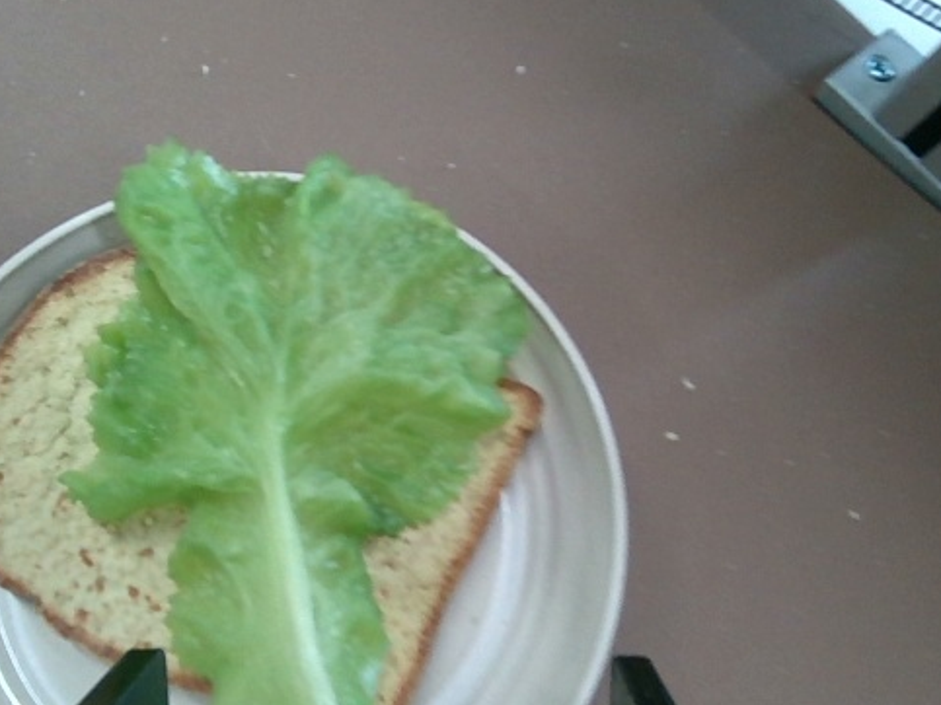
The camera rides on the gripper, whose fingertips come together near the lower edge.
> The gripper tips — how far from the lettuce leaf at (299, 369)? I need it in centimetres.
7.5 centimeters
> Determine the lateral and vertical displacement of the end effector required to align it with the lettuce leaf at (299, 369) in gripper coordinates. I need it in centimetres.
left by 2.5 centimeters, then up by 6.3 centimeters
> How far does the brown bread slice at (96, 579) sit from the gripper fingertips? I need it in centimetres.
8.5 centimeters
